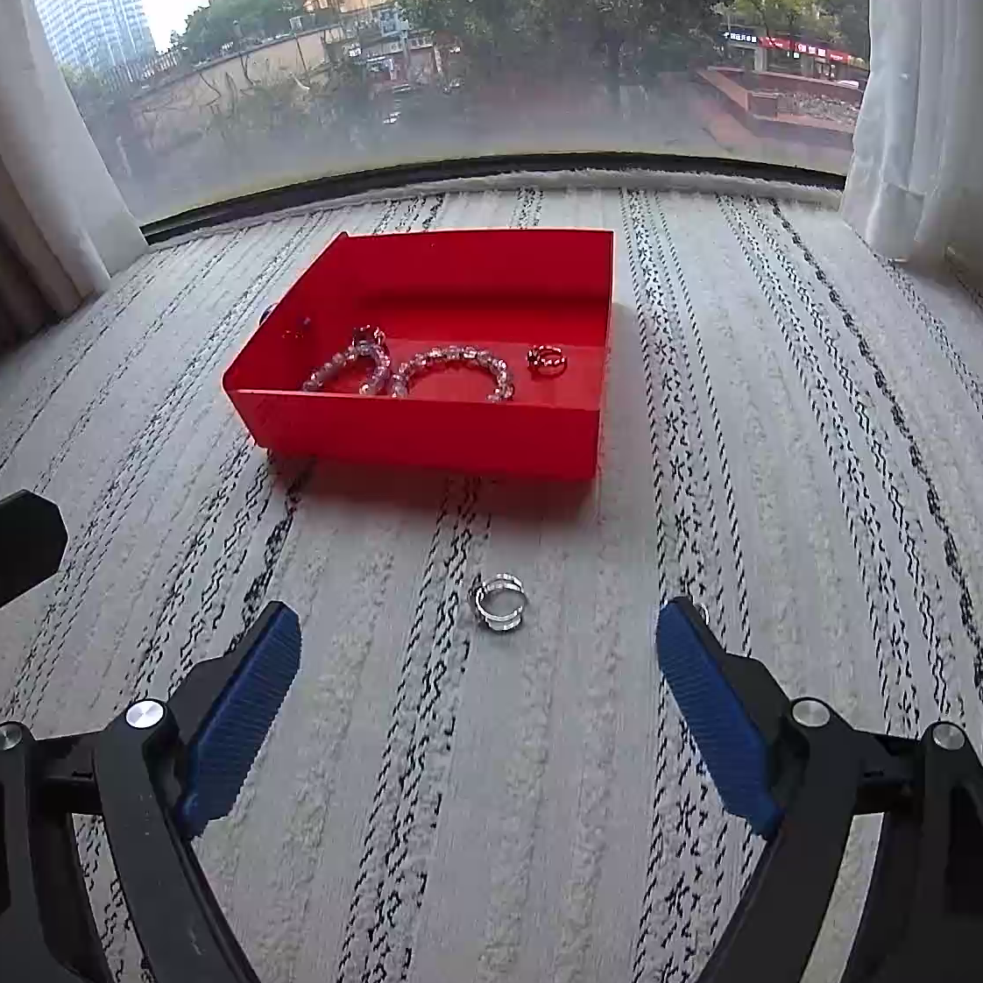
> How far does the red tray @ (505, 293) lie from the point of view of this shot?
The red tray @ (505, 293) lies at roughly 38.3 cm from the camera.
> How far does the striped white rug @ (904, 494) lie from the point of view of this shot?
The striped white rug @ (904, 494) lies at roughly 22.7 cm from the camera.
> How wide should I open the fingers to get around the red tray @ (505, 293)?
The red tray @ (505, 293) is roughly 21.8 cm across.
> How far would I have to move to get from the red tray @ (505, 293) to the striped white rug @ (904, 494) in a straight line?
The Euclidean distance from the red tray @ (505, 293) to the striped white rug @ (904, 494) measures 30.0 cm.
